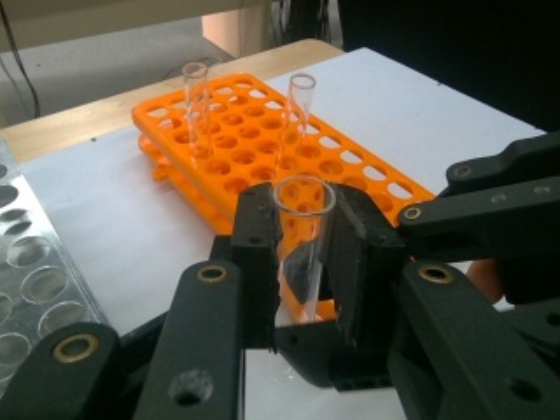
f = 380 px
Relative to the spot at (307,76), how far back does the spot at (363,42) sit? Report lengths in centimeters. 114.0cm
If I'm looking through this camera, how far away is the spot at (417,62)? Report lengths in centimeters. 119.1cm
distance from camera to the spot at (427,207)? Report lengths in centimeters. 11.8cm
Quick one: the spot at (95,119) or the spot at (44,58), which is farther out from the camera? the spot at (44,58)
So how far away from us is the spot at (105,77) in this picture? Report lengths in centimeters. 181.5cm
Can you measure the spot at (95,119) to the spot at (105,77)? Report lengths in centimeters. 164.7cm
